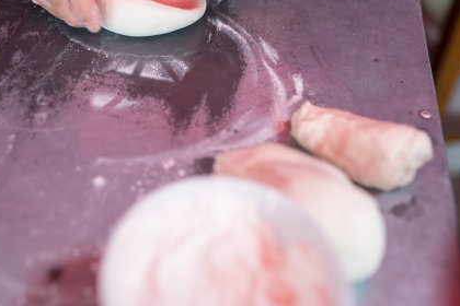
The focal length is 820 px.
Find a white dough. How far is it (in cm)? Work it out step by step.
Position in the image: (319, 200)
Endpoints: (233, 150), (384, 250)
Apparent size = √((384 − 233)² + (250 − 150)²) = 181 px
Real size ≈ 15.0 cm
Distance = focal length × real size / apparent size = 820 × 15.0 / 181 = 68.0 cm
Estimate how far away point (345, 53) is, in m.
0.855
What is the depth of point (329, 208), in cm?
66.9
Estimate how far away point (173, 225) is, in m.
0.646
